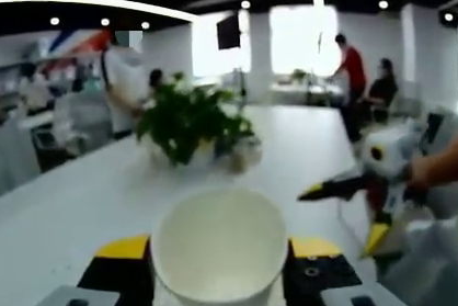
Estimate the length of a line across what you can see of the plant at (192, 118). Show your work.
Actual span ≈ 30.2 cm
Edges: (156, 143), (231, 93)
Apparent span = √((231 − 156)² + (143 − 93)²) = 90 px
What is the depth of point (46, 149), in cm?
215.9
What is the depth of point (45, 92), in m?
3.14
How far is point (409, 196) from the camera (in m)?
0.25
